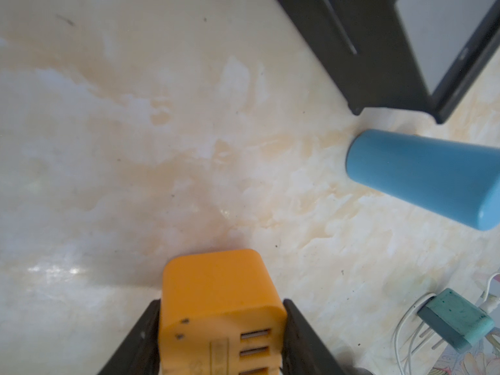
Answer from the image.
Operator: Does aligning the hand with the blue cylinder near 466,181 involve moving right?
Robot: Yes.
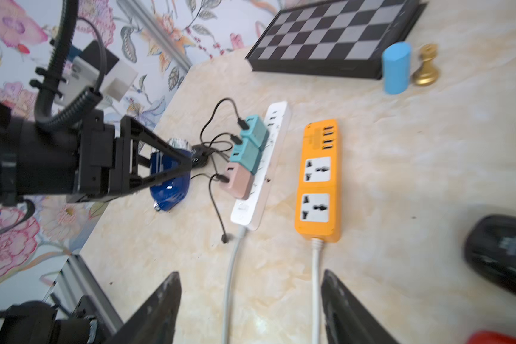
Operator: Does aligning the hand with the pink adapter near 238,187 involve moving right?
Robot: No.
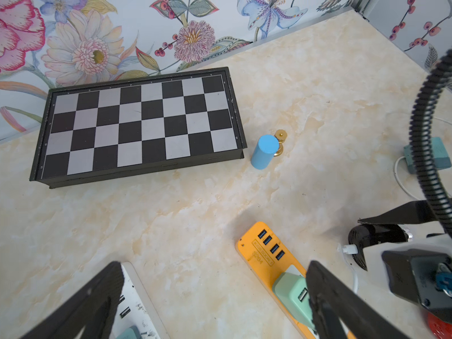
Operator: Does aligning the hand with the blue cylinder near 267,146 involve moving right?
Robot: Yes.
